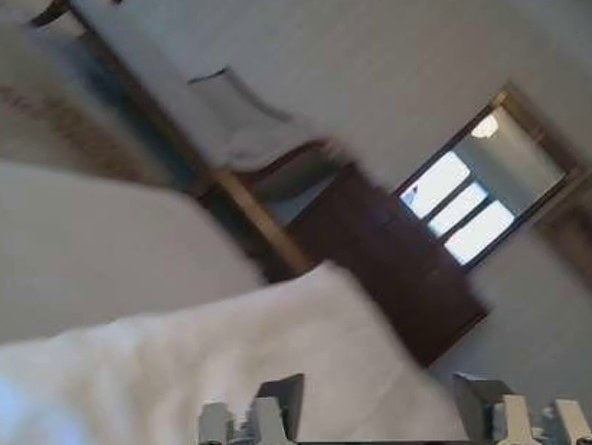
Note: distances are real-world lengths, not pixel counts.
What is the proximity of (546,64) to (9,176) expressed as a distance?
10.585 ft

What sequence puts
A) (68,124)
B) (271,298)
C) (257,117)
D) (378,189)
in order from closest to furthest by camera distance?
(271,298), (68,124), (378,189), (257,117)

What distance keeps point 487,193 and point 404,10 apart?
4.204ft

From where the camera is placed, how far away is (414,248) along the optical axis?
3126 millimetres

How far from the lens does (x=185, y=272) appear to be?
133.9 cm

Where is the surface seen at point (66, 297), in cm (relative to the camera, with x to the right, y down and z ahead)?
(-35.3, 11.8, 91.2)

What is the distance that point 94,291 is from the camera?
0.99 metres

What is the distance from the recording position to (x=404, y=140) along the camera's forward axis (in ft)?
11.88

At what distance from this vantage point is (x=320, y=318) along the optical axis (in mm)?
1241

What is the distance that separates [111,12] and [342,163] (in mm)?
1667

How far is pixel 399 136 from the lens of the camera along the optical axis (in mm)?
3632

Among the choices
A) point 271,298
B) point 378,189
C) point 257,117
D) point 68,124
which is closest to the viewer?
point 271,298

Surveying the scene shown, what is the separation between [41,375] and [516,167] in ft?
11.00

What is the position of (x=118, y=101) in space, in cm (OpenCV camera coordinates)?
(-108.7, -74.5, 370.6)

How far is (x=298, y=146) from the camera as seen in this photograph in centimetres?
305.3

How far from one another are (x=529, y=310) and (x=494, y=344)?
0.30 meters

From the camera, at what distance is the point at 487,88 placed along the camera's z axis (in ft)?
11.47

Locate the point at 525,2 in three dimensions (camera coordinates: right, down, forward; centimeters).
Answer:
(141.0, -135.4, 345.3)

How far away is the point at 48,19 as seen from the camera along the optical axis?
3494mm

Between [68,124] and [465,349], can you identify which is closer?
[68,124]

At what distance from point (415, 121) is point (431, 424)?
2.64m

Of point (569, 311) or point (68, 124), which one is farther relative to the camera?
point (569, 311)

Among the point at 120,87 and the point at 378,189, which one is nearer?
the point at 378,189
